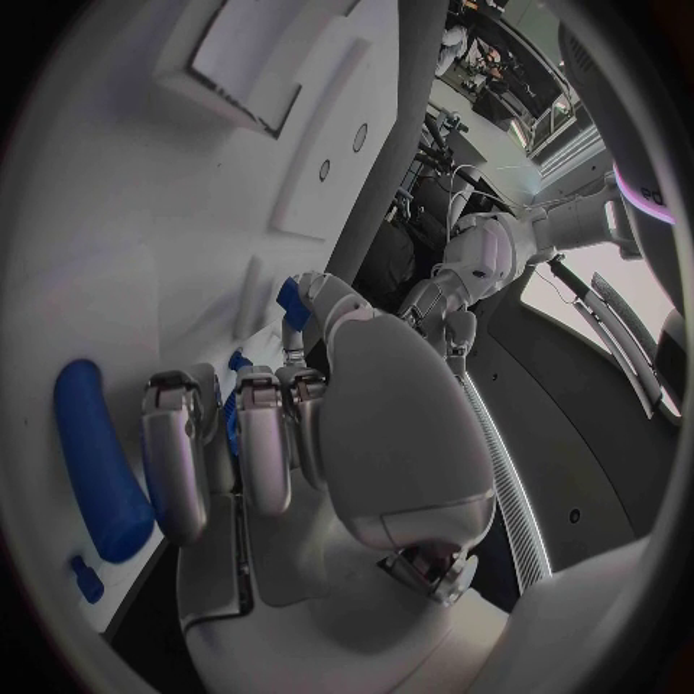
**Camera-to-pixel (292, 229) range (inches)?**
Around 4.6 inches.

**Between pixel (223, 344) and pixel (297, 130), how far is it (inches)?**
Close to 4.3 inches.

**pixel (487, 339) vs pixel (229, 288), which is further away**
Pixel (487, 339) is the farther one.

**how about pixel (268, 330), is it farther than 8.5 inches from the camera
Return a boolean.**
False

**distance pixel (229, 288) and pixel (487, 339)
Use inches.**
About 107.9 inches, straight-line.

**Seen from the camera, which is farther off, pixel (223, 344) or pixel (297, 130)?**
Pixel (223, 344) is more distant.

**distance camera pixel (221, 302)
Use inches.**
Around 3.6 inches.

